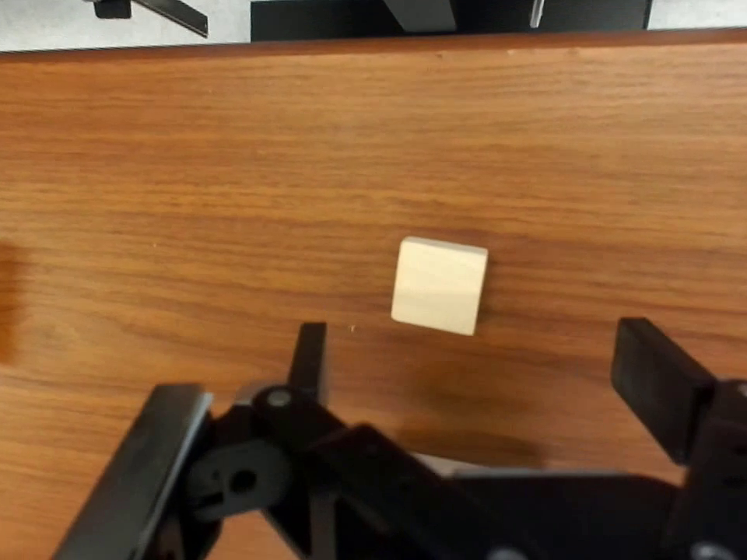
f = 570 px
From the viewpoint of this photo, the small flat wooden block at column 439, row 288 is 215 millimeters away.
Edge to edge, the small flat wooden block at column 439, row 288 spans 33 millimeters.
